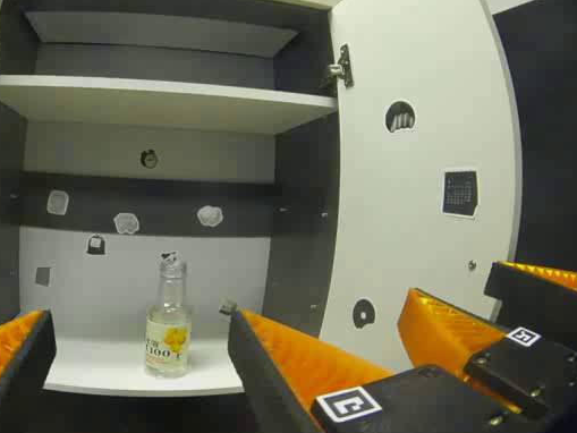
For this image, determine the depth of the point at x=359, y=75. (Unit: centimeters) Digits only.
41.2
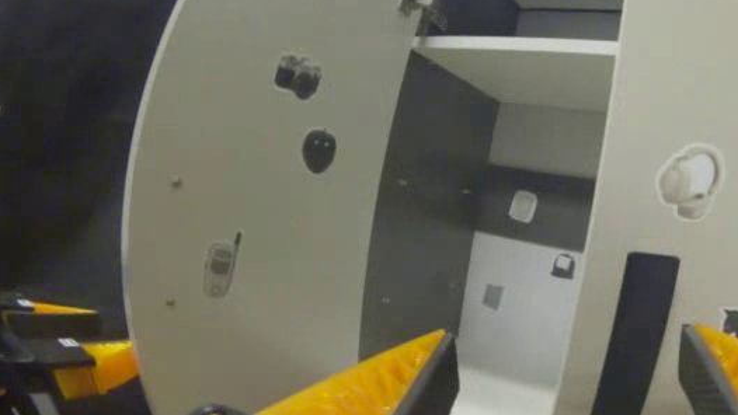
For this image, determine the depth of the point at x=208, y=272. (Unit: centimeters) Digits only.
31.7
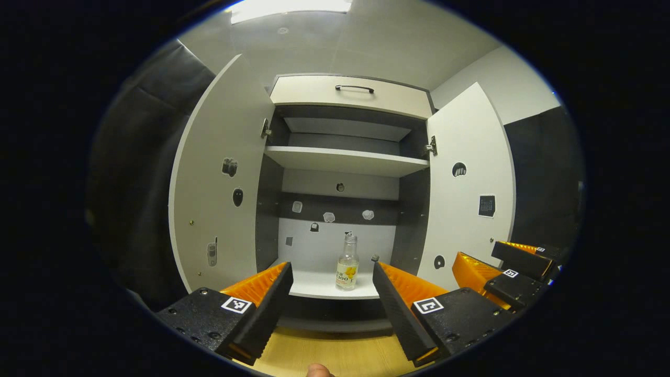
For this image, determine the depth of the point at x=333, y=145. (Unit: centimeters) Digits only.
66.4
